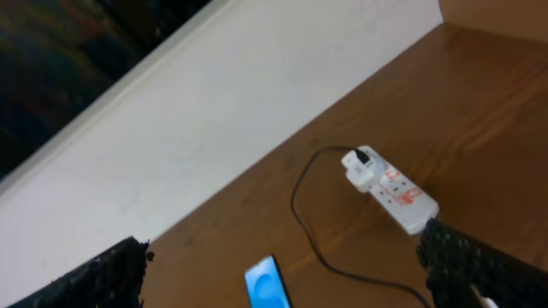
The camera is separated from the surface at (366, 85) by 72.1 cm.
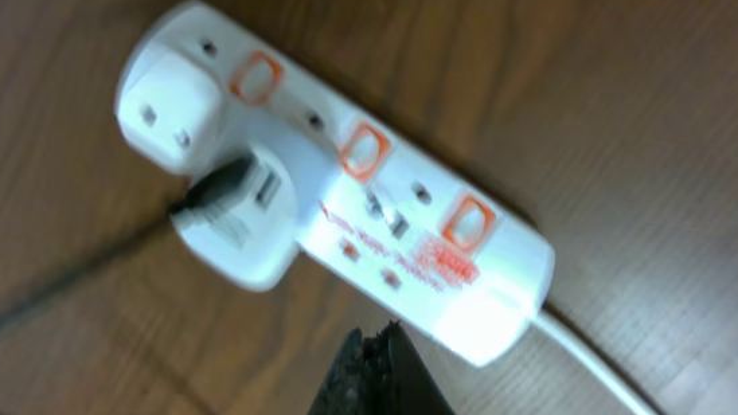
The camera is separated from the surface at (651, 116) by 18.2 cm.
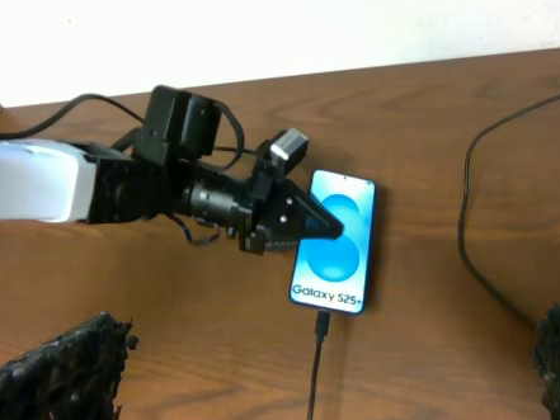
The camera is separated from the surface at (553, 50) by 57.4 cm.
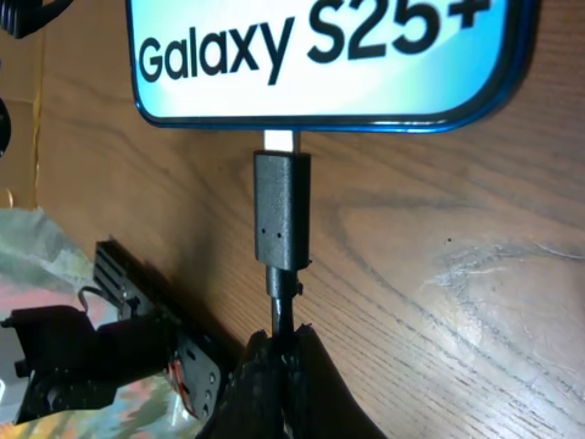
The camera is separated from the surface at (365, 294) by 27.4 cm.
